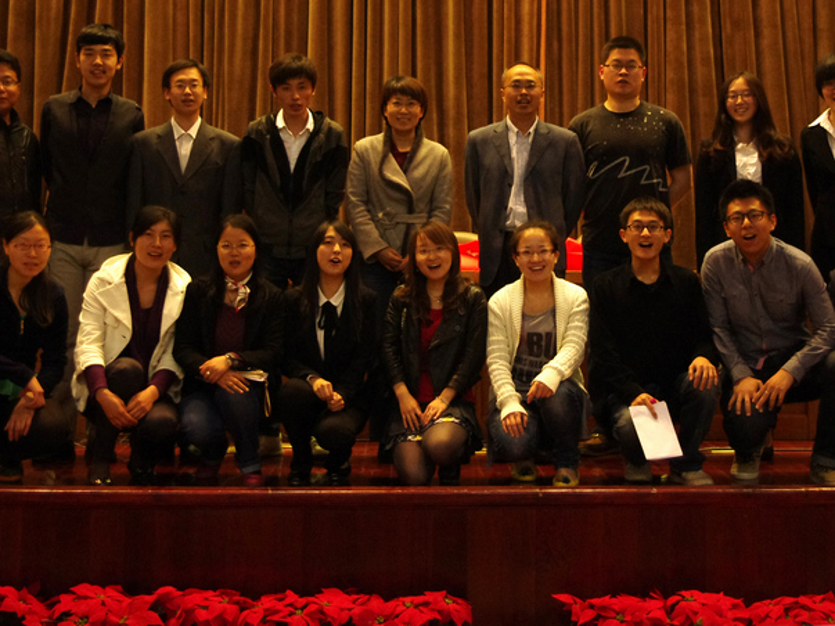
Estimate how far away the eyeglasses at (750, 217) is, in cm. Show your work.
Endpoints: (724, 223), (767, 212)
True size ≈ 15.9 cm
Size in the image = √((767 − 724)² + (223 − 212)²) = 44 px
Focal length ≈ 1530 px
Depth = focal length × true size ÷ size in the image = 1530 × 15.9 ÷ 44 = 552.9 cm
